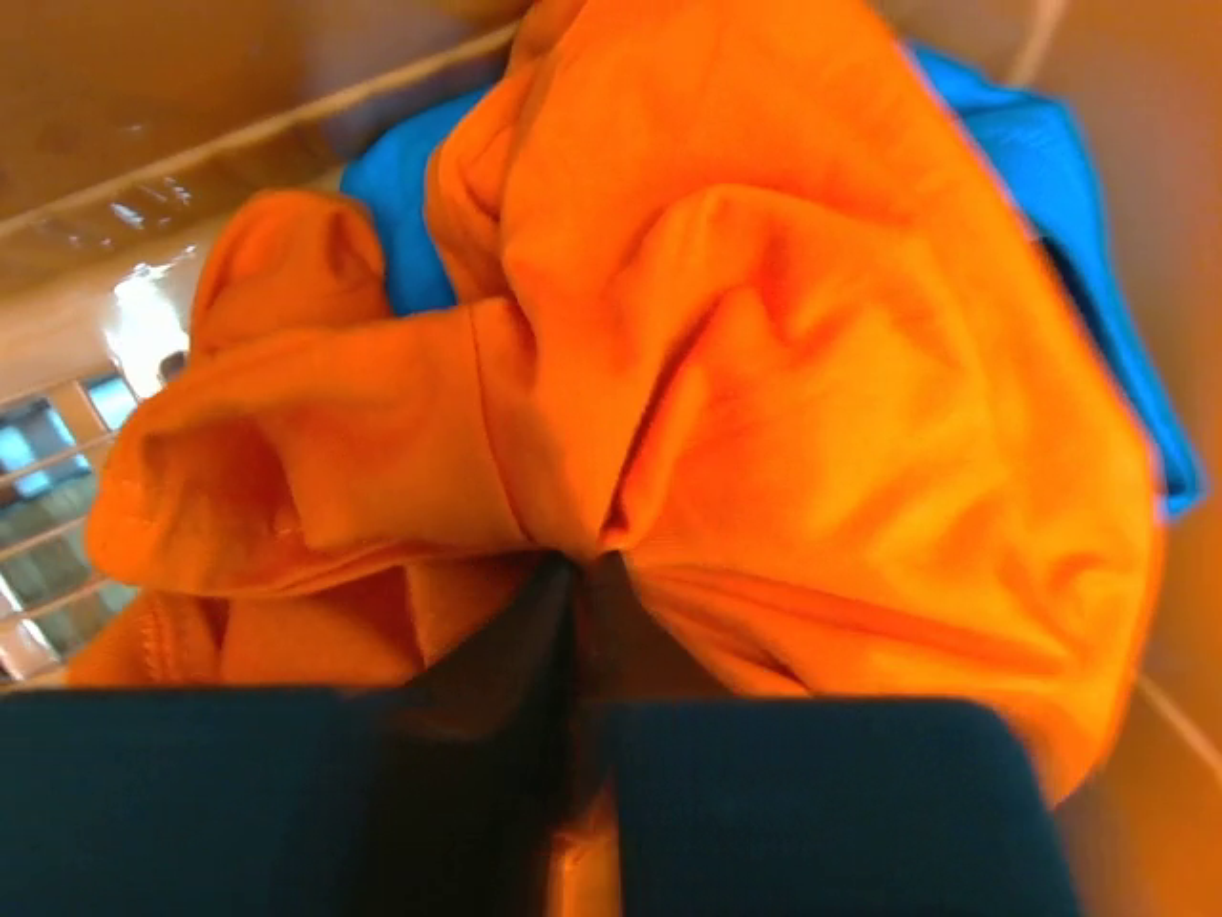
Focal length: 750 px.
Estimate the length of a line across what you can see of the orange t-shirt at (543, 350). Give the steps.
Actual size ≈ 17.7 cm
Edge pixels: (194, 308), (1138, 422)
Size in pixels = √((1138 − 194)² + (422 − 308)²) = 951 px
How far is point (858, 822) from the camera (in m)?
0.03
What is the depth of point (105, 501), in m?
0.13
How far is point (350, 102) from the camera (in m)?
0.14
